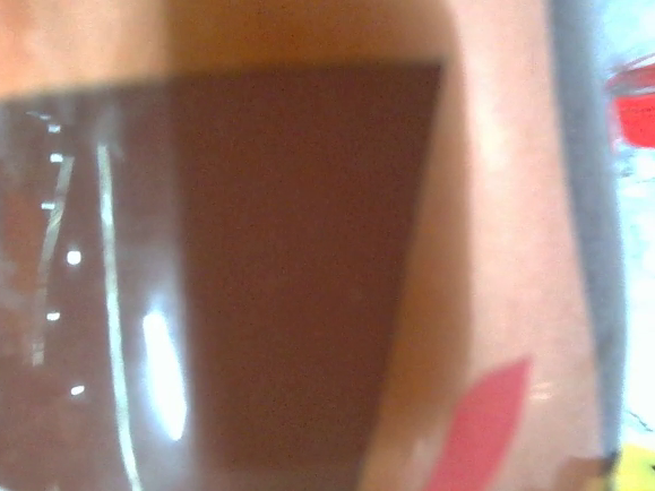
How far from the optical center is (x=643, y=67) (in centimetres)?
15.0

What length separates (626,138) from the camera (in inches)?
6.24

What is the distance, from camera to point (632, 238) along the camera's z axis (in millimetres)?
175

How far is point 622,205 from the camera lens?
0.168 metres

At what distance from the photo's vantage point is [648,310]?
0.190 m

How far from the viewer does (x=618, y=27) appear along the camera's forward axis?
0.472 ft

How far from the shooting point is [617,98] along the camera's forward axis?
15.3 centimetres

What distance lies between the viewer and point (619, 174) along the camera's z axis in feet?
0.537

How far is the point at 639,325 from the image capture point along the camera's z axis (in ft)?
0.629
